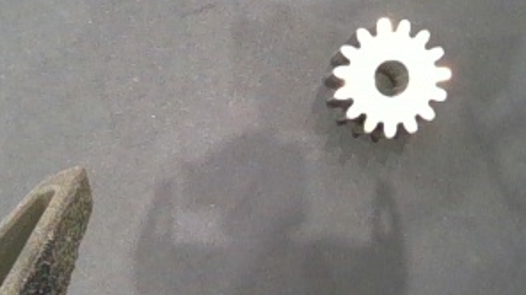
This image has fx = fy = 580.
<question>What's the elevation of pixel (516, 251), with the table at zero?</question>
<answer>Approx. 0.0 cm.</answer>
